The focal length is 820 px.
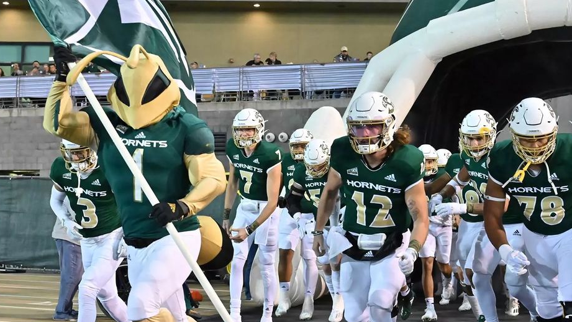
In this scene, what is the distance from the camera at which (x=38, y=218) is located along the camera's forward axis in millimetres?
16023

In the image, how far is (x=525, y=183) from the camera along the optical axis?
575 cm

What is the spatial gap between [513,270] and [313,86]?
1435cm

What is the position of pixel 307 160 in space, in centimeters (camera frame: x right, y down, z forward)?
(25, 0, 940)

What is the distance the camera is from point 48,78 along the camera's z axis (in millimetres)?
21064

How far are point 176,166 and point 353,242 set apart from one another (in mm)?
1429

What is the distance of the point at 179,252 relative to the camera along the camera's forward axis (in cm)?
511

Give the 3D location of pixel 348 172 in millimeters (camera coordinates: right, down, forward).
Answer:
(446, 82, 5845)

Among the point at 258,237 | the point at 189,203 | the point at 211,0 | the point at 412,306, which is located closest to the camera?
the point at 189,203

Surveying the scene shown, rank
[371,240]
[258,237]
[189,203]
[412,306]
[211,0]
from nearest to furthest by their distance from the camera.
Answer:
1. [189,203]
2. [371,240]
3. [258,237]
4. [412,306]
5. [211,0]

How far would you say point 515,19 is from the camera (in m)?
12.1

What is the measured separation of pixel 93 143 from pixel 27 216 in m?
11.5

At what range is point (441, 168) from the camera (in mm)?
10660

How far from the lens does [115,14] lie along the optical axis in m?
6.82

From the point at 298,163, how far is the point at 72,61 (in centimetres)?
548

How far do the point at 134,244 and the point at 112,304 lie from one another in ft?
6.88

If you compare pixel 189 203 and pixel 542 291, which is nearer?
pixel 189 203

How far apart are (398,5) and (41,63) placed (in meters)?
12.4

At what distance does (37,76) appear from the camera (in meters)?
21.2

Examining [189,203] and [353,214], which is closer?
[189,203]

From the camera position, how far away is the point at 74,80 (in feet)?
16.3

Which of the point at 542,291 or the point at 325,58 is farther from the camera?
the point at 325,58

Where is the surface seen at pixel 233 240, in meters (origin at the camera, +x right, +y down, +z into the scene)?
(-0.53, 0.81, 8.35)
